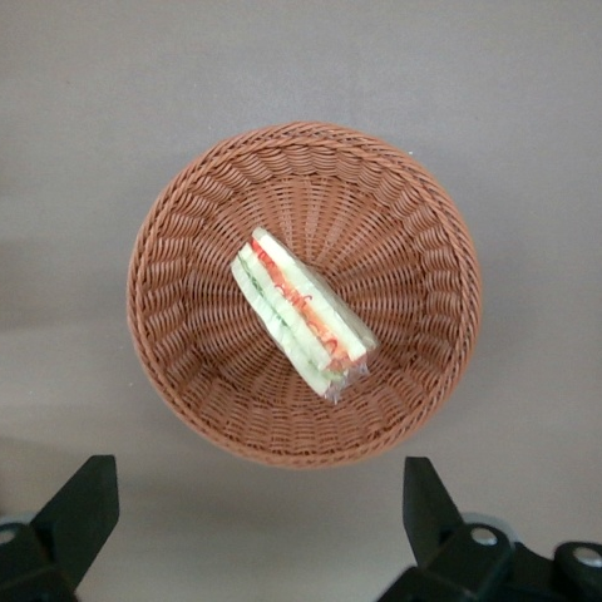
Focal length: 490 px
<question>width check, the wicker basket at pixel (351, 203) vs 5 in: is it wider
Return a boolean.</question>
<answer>True</answer>
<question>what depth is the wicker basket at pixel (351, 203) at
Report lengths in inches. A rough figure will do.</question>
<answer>About 17 in</answer>
